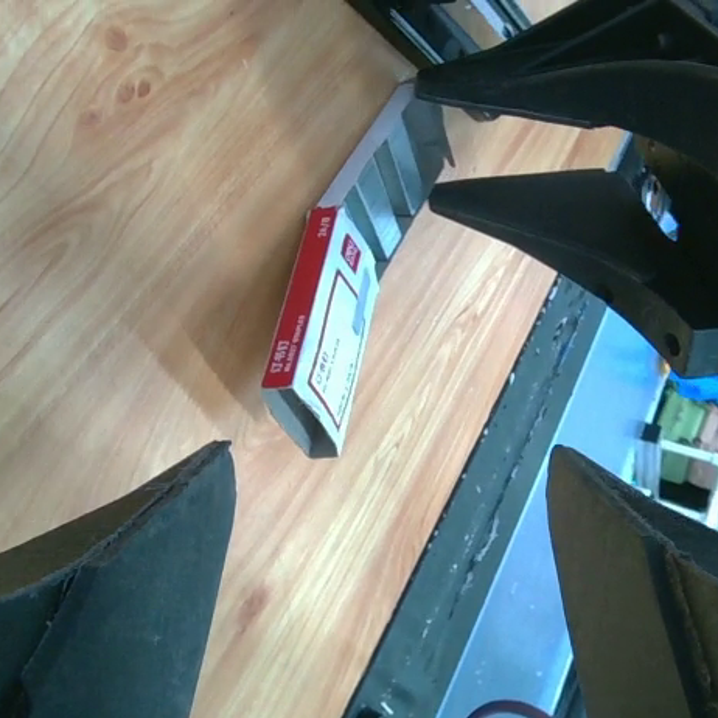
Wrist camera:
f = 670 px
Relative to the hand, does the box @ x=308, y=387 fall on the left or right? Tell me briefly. From what I can see, left.
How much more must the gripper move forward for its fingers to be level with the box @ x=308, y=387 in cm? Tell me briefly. Still 3.3 centimetres.
